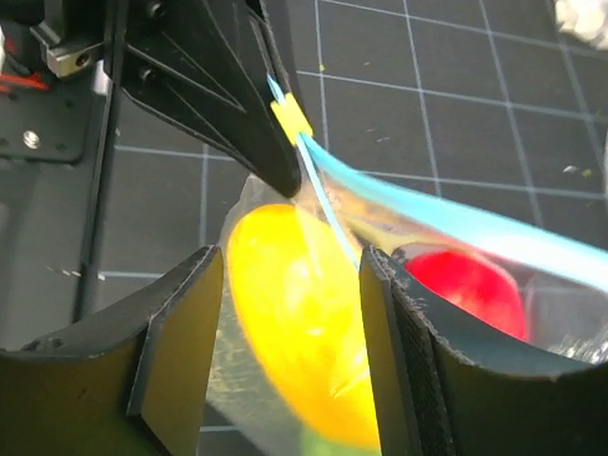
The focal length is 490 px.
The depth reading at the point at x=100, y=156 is 14.8 inches.
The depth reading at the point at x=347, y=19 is 20.1 inches.
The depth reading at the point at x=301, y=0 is 19.8 inches.
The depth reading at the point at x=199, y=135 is 7.4 inches.
